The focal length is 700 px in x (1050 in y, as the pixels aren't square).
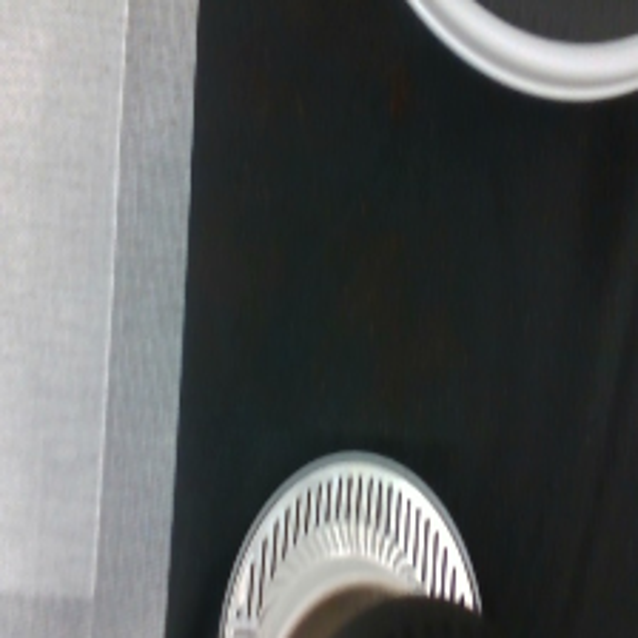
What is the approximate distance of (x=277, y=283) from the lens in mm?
423

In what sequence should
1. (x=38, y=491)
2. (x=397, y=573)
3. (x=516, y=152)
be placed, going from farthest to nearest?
(x=516, y=152) > (x=38, y=491) > (x=397, y=573)

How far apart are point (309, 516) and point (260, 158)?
0.146 metres

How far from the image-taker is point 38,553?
40.6 cm

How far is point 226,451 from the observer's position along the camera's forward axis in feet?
1.364

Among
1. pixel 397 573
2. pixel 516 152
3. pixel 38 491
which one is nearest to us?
pixel 397 573

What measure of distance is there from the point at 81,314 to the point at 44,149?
0.069 m

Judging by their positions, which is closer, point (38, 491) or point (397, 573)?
point (397, 573)

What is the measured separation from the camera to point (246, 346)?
0.420m

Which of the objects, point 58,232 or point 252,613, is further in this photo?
point 58,232

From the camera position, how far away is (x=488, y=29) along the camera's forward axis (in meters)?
0.415

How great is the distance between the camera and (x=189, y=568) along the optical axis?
411mm

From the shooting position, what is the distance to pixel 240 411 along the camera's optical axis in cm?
41.8

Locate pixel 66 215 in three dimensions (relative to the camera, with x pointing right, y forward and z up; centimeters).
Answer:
(-15.5, 41.6, 4.1)

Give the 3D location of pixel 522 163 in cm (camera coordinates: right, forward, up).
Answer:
(12.0, 43.7, 6.5)

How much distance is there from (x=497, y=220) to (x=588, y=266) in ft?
0.196

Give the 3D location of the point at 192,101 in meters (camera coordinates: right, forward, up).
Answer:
(-0.083, 0.424, 0.088)

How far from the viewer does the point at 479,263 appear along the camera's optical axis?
433mm

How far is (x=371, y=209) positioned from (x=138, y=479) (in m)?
0.176

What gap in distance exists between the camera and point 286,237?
42.5 centimetres

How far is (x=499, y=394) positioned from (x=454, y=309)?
45 millimetres

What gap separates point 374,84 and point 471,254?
0.303 feet

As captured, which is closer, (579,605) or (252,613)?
(252,613)
